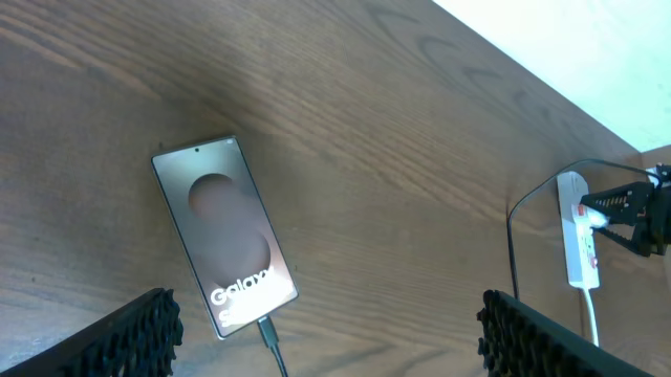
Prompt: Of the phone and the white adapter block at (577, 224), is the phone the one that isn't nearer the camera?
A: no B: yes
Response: A

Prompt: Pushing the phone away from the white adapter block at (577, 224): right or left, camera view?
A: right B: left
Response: B

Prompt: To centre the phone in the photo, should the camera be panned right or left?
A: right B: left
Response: B

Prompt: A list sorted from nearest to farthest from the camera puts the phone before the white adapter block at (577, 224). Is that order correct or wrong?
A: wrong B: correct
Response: B

